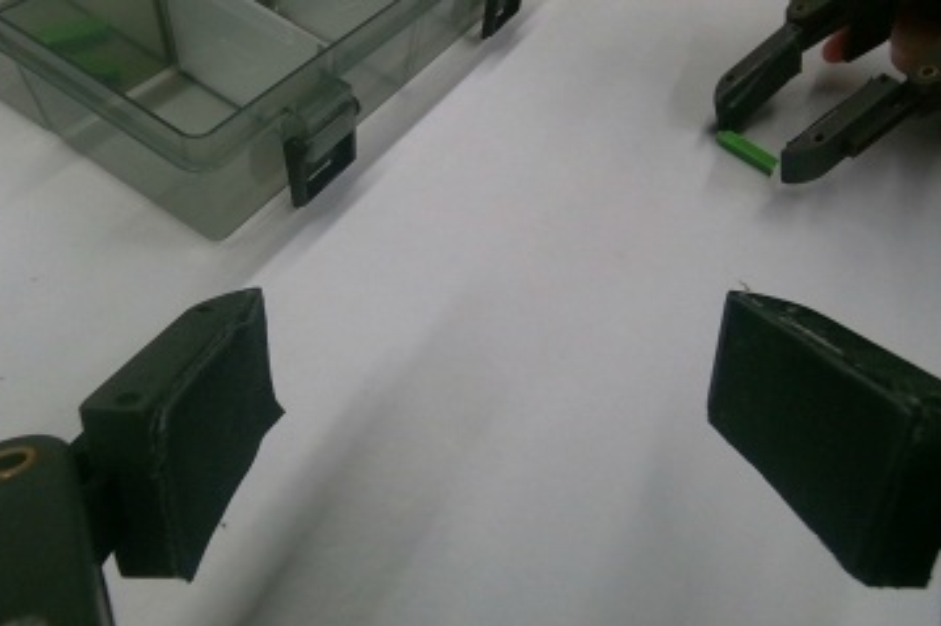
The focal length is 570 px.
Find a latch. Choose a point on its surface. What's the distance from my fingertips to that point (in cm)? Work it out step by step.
Where the fingertips would meet: pixel (484, 346), depth ~ 11.2 cm
Latch: pixel (318, 127), depth ~ 15.0 cm
Ahead = object depth - fingertip depth = 15.0 - 11.2 = 3.8 cm
Right of the fingertips ~ -4.0 cm
Down from the fingertips ~ -5.6 cm
Straight-line distance = sqrt(ahead**2 + right**2 + down**2) = sqrt(3.8**2 + (-4.0)**2 + (-5.6)**2) = 7.9 cm
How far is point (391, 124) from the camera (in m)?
0.200
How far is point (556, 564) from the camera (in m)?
0.136
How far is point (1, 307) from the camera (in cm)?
14.1
